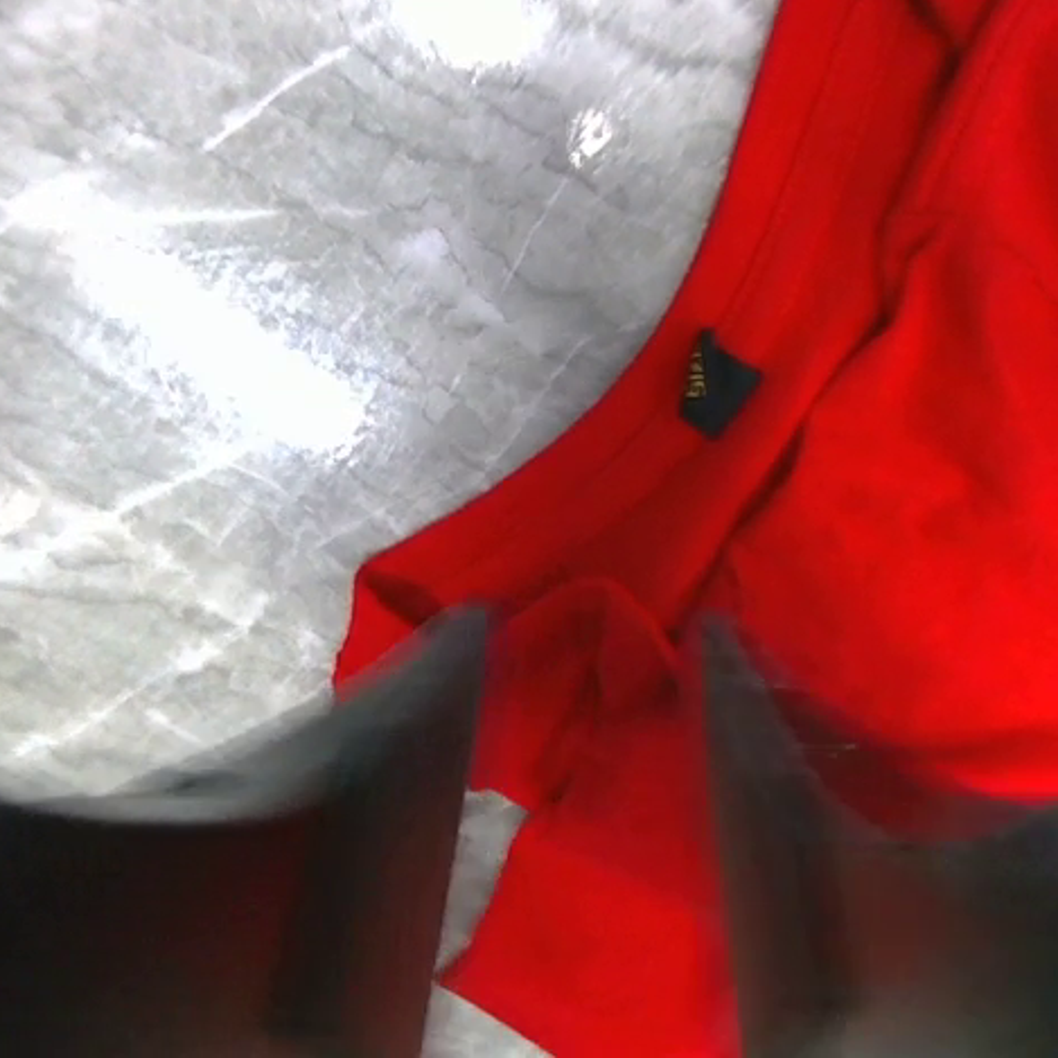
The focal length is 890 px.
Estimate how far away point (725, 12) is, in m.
0.155
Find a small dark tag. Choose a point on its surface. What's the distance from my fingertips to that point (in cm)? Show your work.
Where the fingertips would meet: at (591, 627), depth ≈ 14.9 cm
Small dark tag: at (723, 382), depth ≈ 17.5 cm
Ahead = object depth − fingertip depth = 17.5 − 14.9 = 2.6 cm
Right of the fingertips ≈ 2.5 cm
Down from the fingertips ≈ -4.5 cm
Straight-line distance = √(ahead² + right² + down²) = √(2.6² + 2.5² + (-4.5)²) = 5.8 cm
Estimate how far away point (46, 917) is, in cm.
4.0
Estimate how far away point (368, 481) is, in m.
0.180
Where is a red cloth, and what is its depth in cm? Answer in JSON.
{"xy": [1023, 504], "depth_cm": 19.1}
